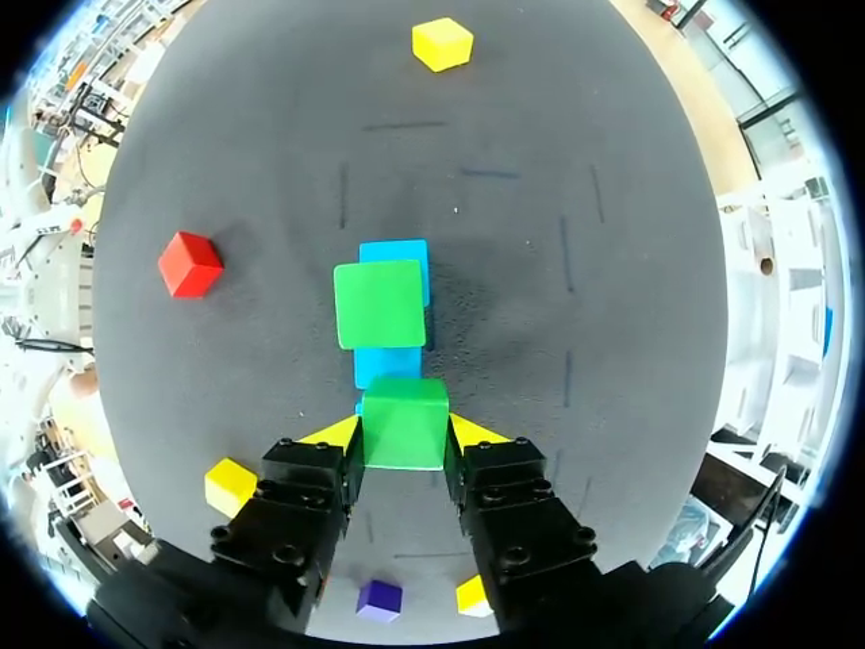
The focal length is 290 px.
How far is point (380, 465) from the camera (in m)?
0.10
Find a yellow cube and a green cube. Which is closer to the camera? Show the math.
Yellow cube: at (230, 483), depth ≈ 13.9 cm
Green cube: at (380, 294), depth ≈ 9.6 cm
Compare the depths: 9.6 < 13.9
Answer: green cube
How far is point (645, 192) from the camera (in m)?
0.15
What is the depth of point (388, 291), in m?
0.10
